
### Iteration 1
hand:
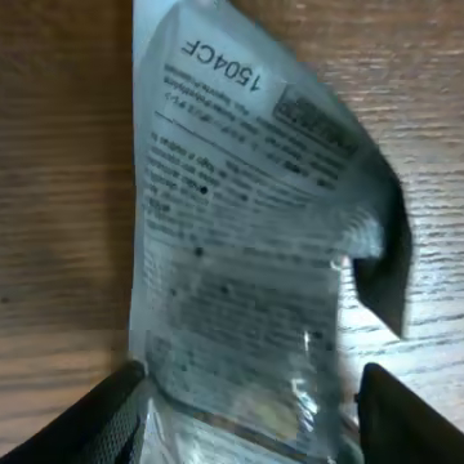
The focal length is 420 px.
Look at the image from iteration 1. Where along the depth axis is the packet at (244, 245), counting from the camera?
Approximately 85mm.

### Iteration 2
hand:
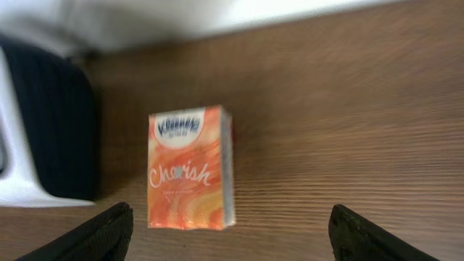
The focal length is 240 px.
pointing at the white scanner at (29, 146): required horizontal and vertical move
117mm to the left and 6mm up.
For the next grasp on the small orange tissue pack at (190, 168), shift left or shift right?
Left.
